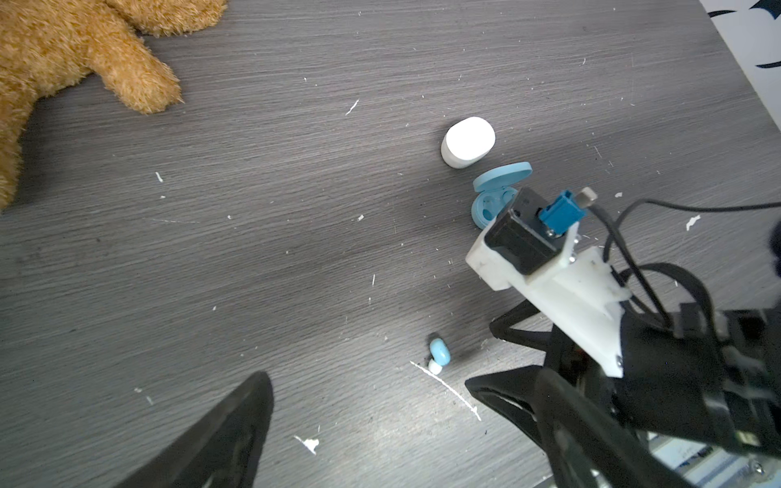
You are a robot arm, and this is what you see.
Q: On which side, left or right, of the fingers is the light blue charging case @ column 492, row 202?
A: Right
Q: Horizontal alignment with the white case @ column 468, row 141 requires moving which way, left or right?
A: Right
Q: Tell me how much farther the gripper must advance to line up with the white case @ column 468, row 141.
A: 23.1 cm
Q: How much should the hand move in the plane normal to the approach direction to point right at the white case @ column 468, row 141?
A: 7.4 cm to the right / 3.9 cm up
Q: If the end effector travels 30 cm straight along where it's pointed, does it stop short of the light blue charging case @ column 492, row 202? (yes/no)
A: No
